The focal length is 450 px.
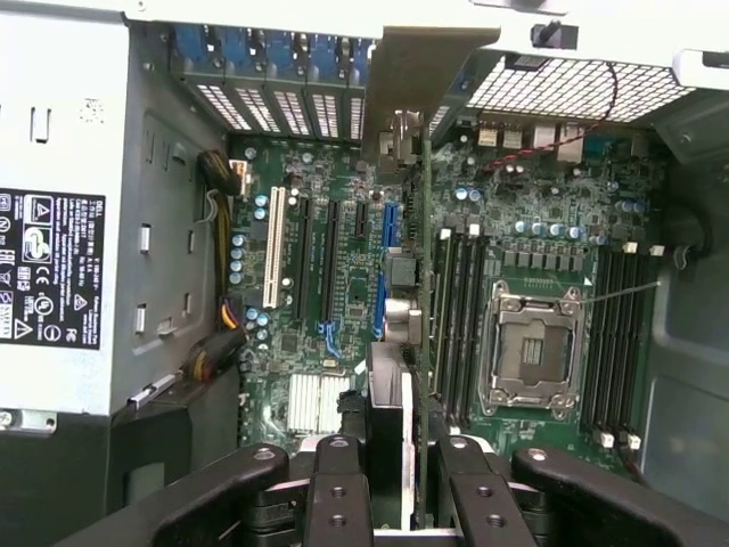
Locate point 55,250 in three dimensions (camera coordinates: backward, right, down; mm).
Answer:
(-183, -127, -12)

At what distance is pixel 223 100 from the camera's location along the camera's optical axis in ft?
0.834

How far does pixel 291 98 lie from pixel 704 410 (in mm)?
321

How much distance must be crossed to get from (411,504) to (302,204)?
240 mm

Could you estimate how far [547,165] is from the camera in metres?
0.330

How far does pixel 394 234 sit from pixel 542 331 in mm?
132

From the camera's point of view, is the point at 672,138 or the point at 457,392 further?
the point at 457,392

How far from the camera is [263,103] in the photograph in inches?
9.92

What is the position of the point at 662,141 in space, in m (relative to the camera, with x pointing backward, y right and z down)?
(-0.314, 0.212, -0.097)

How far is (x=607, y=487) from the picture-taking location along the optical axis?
8.9 cm

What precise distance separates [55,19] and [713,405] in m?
0.405

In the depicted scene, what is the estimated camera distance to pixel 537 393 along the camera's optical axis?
33.6cm

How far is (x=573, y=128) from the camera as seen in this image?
0.300 m

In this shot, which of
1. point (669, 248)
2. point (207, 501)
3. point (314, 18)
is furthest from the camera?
point (669, 248)

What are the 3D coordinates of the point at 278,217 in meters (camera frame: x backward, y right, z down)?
(-0.314, -0.059, -0.043)

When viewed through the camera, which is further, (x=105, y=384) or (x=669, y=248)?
(x=669, y=248)

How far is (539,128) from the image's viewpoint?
0.302 m

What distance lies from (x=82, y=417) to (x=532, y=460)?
17.9cm

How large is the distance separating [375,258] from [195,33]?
182 mm

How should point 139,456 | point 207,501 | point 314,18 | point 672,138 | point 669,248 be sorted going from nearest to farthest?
point 207,501 → point 314,18 → point 139,456 → point 672,138 → point 669,248

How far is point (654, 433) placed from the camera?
0.329 m

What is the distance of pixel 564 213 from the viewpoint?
0.333m

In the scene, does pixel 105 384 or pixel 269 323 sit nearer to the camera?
pixel 105 384
